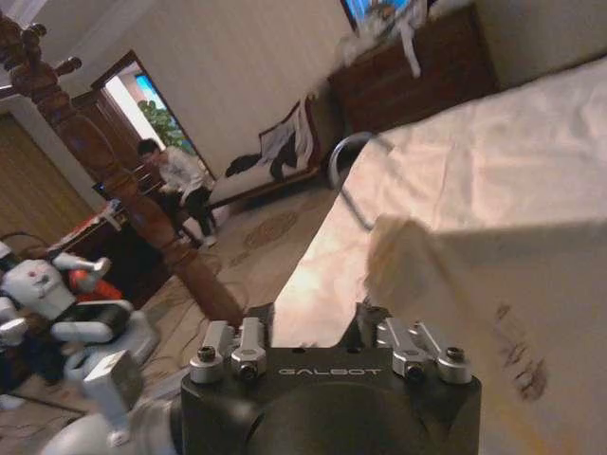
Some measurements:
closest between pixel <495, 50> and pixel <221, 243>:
pixel <495, 50>
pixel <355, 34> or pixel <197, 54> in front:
pixel <355, 34>
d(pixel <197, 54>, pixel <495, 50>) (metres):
2.9
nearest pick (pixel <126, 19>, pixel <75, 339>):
pixel <75, 339>
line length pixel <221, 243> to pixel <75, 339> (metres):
1.6
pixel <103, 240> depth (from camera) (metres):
3.2
